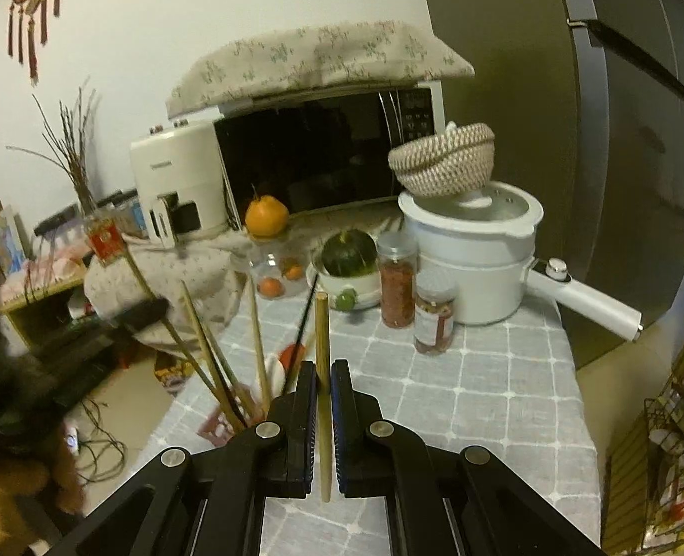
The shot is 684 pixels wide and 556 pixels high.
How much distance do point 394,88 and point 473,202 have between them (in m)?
0.294

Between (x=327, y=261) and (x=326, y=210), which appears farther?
(x=326, y=210)

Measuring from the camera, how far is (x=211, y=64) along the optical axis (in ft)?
1.391

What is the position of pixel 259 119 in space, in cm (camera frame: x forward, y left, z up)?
(51.6, 15.3, 30.4)

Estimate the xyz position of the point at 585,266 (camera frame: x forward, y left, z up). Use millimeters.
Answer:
(438, -451, 27)

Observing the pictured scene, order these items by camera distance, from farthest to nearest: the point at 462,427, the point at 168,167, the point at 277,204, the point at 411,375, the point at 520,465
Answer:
the point at 168,167 > the point at 277,204 > the point at 411,375 > the point at 462,427 > the point at 520,465

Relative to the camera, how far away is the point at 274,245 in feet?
1.829

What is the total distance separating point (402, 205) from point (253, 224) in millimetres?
259

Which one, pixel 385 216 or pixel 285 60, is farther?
pixel 385 216

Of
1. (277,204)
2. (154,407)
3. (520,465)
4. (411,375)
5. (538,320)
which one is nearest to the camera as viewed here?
(520,465)

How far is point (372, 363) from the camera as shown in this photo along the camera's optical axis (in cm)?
43.2

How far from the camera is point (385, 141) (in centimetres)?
57.5

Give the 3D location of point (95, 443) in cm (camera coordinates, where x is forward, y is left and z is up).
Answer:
(61.0, 74.9, -50.1)

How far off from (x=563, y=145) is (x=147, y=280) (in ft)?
3.095

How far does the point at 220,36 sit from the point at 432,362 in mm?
963

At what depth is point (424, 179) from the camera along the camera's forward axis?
41.6 centimetres

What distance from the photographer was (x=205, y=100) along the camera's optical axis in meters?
0.440

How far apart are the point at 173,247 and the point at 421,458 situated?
685 millimetres

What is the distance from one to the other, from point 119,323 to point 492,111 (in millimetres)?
805

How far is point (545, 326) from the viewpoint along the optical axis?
1.384 ft

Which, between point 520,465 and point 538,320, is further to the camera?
point 538,320

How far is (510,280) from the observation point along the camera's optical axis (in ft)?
1.316

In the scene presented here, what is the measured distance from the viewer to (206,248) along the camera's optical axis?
661 millimetres
